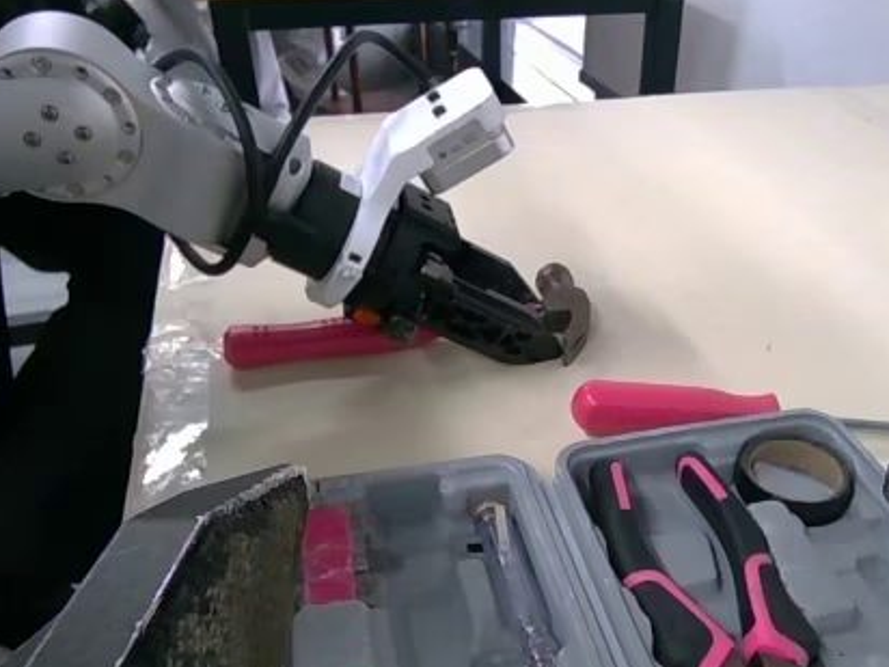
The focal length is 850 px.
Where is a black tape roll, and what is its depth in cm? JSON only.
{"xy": [784, 450], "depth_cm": 32.1}
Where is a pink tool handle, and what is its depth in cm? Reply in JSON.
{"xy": [607, 409], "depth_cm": 34.5}
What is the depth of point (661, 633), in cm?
25.5
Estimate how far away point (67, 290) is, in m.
0.874
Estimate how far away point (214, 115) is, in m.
0.336
